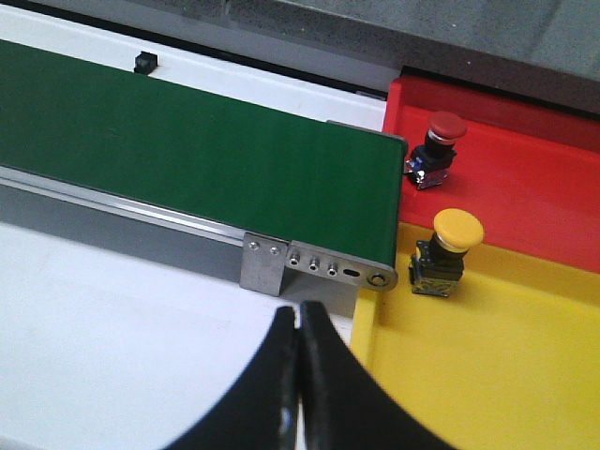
The point at x=279, y=430 or the point at x=41, y=370, which one's closer?

the point at x=279, y=430

Please report the distance between the lens and the point at x=539, y=168. Answer in millimeters. A rough figure will do.

roughly 541 millimeters

What's the z-distance of the point at x=580, y=342 from the camera? Answer in millimeters. A rough figure will do.

roughly 384 millimeters

Hey, which is nearer the camera, the point at x=575, y=215 or the point at x=48, y=236?

the point at x=48, y=236

Any idea how far the point at x=580, y=342 is from the point at x=48, y=236? Answer in millimeters. A rough figure will do.

roughly 450 millimeters

Estimate the camera's range to the point at x=229, y=59. Answer in millimeters. A rough figure will do.

roughly 611 millimeters

